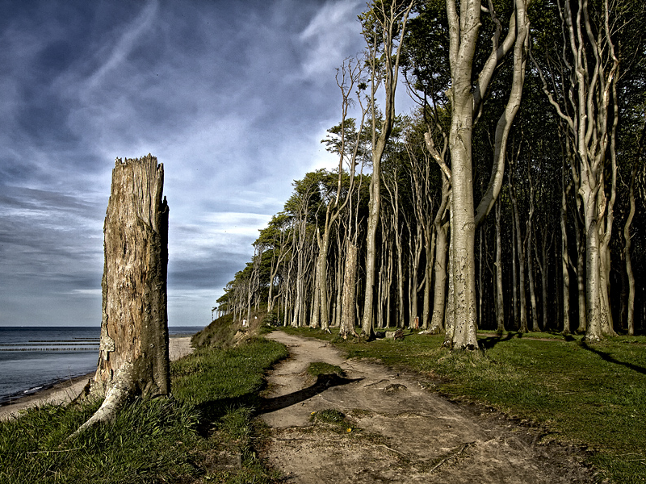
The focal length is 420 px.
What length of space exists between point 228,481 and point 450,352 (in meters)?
7.72

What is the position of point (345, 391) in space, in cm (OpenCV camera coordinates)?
(40, 264, 747)

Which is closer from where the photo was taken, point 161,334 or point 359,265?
point 161,334

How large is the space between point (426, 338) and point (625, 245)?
11385mm

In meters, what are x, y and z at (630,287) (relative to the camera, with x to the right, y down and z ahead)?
(14.06, 2.09, 18.89)

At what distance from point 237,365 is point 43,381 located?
1351 centimetres

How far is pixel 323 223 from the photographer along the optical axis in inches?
1685

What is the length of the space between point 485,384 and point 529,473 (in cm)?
385

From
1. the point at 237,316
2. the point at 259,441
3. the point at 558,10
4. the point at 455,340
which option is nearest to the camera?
the point at 259,441

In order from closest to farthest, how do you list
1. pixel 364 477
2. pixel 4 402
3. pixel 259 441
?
1. pixel 364 477
2. pixel 259 441
3. pixel 4 402

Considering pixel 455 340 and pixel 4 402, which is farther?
pixel 4 402

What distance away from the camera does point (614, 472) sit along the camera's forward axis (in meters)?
3.64

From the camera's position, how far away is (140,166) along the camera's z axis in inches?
199

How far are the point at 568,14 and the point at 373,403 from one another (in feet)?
54.3

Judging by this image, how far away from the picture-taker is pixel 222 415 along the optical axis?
555 centimetres

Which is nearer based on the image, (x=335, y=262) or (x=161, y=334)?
(x=161, y=334)

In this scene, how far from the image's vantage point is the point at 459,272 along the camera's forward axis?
11.1 m

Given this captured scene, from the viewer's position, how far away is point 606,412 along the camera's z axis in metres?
5.48

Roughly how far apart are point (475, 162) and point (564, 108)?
4.34 meters

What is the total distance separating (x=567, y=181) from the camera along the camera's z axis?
21756 mm

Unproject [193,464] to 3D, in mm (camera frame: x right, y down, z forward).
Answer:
(-1215, 2093, 4044)

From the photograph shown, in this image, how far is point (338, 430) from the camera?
5.21 metres

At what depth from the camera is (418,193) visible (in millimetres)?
25080
